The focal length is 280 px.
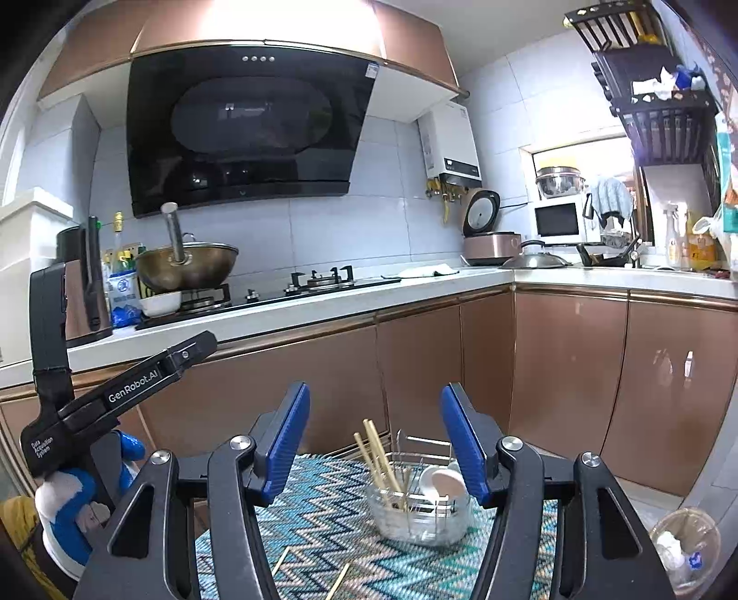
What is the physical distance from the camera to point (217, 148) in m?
0.683

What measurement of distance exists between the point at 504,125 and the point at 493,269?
106.6 centimetres

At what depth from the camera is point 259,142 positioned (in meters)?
0.763

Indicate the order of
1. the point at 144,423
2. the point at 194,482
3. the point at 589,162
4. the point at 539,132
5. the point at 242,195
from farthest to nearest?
the point at 539,132, the point at 589,162, the point at 242,195, the point at 144,423, the point at 194,482

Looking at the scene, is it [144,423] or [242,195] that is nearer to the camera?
[144,423]

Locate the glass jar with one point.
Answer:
(416,519)

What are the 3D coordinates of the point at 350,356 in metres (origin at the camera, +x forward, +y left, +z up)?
(0.647, 0.058, -0.096)

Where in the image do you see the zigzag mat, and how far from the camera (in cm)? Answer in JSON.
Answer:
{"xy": [318, 513], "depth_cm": 40.6}

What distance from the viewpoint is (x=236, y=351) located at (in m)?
0.510

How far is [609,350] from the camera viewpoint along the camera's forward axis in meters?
0.670

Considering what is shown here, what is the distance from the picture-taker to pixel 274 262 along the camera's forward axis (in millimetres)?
1079

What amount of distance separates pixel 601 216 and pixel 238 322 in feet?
4.226

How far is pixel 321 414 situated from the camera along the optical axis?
0.622 metres

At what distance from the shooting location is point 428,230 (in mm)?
1459

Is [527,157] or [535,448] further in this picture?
[527,157]

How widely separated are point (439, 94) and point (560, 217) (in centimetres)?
85.2

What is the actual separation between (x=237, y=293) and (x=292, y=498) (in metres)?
0.817

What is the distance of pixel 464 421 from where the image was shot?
99 mm

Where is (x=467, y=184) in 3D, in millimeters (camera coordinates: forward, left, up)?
(1433, -520, 732)
